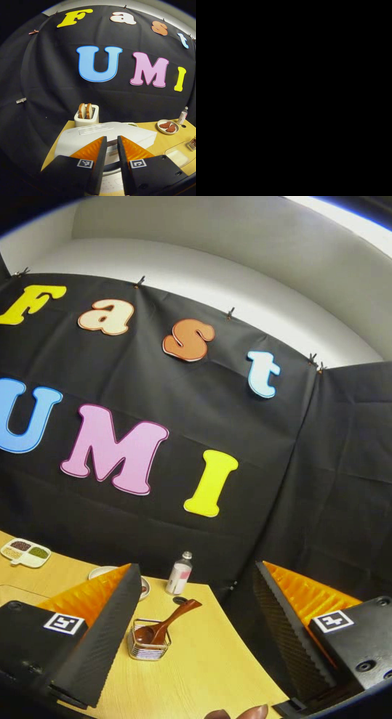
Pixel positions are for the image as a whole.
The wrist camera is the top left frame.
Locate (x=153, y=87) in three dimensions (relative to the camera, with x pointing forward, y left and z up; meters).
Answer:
(0.599, -0.442, 0.101)

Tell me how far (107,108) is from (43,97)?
0.540m

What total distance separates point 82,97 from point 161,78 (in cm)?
66.3

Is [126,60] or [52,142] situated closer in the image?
[126,60]

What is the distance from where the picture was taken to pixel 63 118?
70.2cm

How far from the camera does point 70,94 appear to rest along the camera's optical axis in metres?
0.631

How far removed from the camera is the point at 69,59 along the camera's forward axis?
0.546m

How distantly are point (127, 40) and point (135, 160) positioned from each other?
0.723 metres

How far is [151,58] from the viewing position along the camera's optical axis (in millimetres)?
519

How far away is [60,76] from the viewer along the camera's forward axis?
0.584 m

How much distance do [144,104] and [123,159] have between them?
690 millimetres

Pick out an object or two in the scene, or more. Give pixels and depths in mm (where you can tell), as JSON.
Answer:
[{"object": "wire chopstick holder", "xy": [195, 142]}, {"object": "white rice cooker", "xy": [110, 170]}, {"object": "light wooden table", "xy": [167, 141], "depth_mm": 363}, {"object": "small clear bottle", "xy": [183, 115]}]

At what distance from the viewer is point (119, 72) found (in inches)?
22.44

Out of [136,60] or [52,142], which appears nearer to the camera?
[136,60]

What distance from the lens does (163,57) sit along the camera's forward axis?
19.82 inches

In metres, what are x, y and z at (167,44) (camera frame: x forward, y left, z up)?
(0.447, -0.590, 0.570)

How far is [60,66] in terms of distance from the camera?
0.560 metres
